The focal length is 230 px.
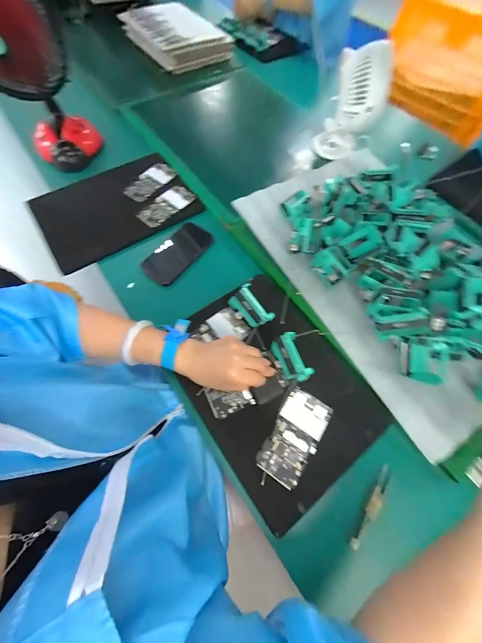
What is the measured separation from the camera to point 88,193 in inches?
19.69

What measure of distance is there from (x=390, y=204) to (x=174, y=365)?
0.538m

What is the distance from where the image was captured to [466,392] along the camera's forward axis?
1.229 ft

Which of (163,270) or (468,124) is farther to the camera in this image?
(468,124)

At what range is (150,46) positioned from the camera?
1.666ft

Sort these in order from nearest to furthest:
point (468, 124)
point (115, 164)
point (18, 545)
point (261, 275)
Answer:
1. point (18, 545)
2. point (261, 275)
3. point (115, 164)
4. point (468, 124)

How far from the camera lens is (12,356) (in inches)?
8.76

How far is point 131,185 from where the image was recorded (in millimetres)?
504

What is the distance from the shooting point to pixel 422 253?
39.5cm

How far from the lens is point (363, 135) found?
1.894 ft

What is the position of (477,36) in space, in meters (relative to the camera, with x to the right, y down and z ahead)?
(0.867, -1.044, 0.830)

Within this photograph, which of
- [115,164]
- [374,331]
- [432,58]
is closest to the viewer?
[374,331]

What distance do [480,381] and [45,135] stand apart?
956 mm

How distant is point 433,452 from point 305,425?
7.79 inches

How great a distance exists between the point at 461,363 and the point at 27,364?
0.616 meters

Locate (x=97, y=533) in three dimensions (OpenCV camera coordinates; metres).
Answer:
(-0.103, 0.151, 0.162)

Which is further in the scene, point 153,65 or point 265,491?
point 153,65

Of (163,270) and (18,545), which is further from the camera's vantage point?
(163,270)

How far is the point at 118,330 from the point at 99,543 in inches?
8.89

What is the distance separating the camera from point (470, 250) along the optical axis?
44.3cm

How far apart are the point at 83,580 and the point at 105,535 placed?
2.4 centimetres

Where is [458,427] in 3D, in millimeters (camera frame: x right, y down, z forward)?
(344, 168, 358)

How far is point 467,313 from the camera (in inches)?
14.32
